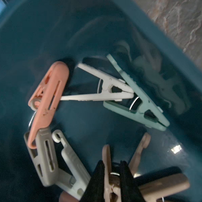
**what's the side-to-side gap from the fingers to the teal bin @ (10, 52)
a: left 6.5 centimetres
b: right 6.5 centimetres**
a

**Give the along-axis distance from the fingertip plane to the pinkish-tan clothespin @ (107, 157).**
1.2 centimetres

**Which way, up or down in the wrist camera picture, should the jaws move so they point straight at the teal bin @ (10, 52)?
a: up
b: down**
a

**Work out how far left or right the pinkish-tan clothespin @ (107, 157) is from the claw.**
left 0.6 centimetres

